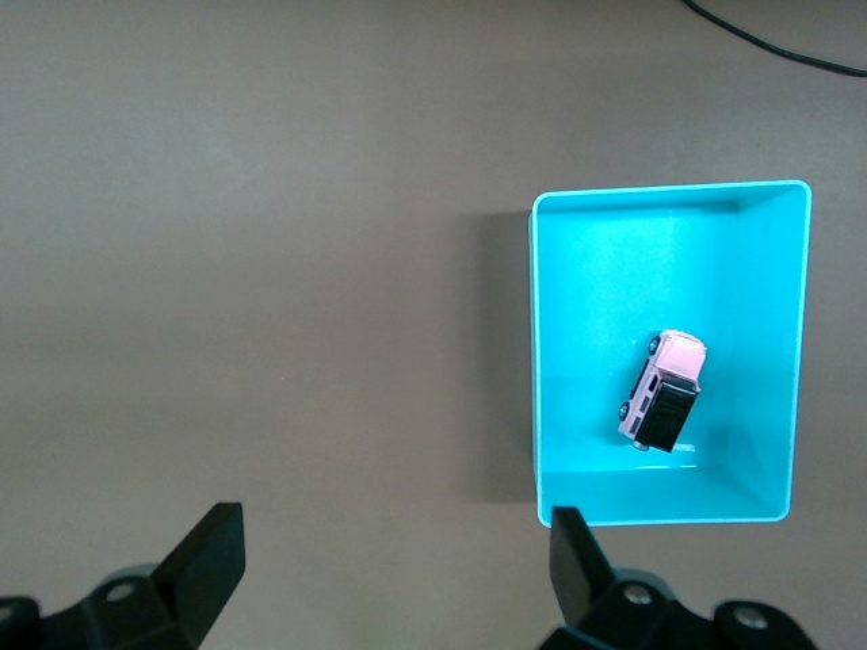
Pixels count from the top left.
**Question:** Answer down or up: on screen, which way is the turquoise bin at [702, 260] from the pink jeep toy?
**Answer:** up

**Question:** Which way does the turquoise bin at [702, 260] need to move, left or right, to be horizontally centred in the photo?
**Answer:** left

